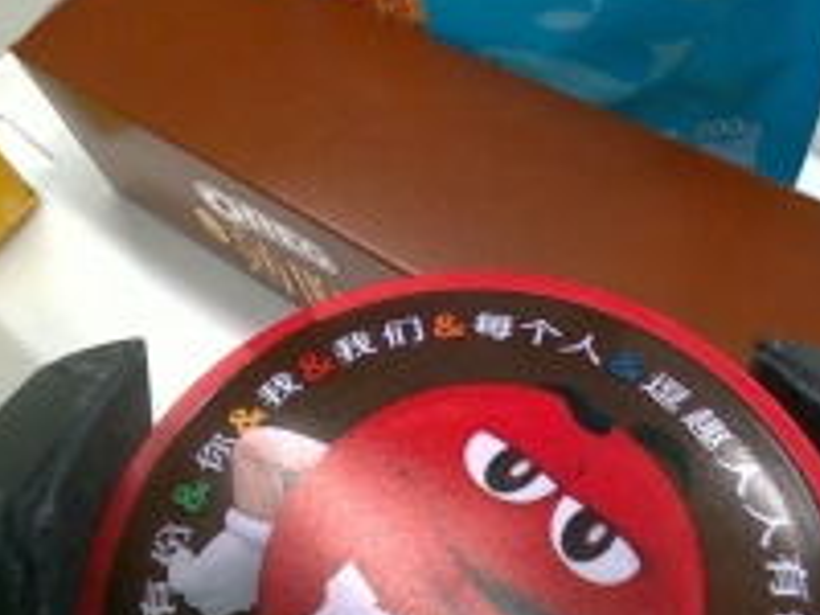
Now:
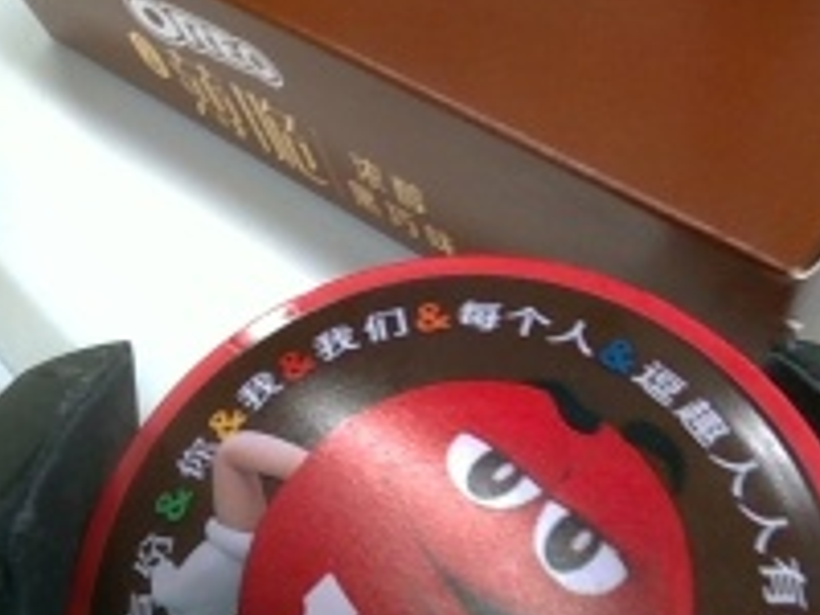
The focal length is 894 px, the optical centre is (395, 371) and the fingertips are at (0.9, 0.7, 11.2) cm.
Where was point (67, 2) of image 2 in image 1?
[126, 159]
